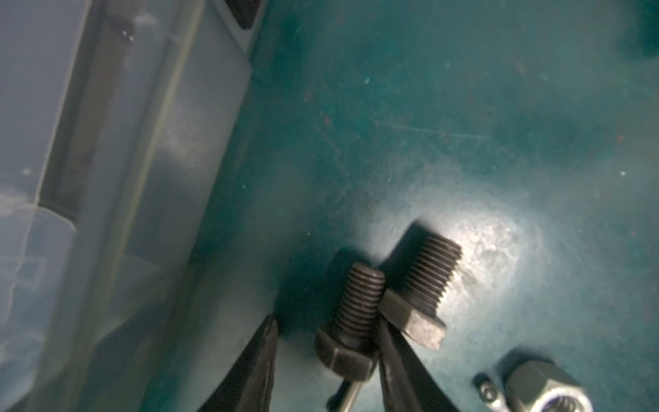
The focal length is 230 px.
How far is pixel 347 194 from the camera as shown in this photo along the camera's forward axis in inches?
3.50

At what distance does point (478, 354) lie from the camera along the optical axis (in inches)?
3.78

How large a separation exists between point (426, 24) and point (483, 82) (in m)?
0.03

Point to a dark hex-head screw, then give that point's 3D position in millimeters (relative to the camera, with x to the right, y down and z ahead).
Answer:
(356, 302), at (11, 35, 83)

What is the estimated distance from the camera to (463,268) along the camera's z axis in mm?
92

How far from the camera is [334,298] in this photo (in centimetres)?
9.4

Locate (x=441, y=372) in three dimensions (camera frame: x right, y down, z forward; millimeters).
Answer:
(49, 68, 97)

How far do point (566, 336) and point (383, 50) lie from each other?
0.425 feet

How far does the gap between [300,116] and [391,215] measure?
0.05 m

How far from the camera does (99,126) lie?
0.280 ft

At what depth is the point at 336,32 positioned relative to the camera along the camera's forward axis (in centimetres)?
8.2

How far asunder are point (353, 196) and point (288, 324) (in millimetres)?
57

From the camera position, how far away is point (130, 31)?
0.08 meters

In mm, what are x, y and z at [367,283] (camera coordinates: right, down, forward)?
(15, 28, 84)

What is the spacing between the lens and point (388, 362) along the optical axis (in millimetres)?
78
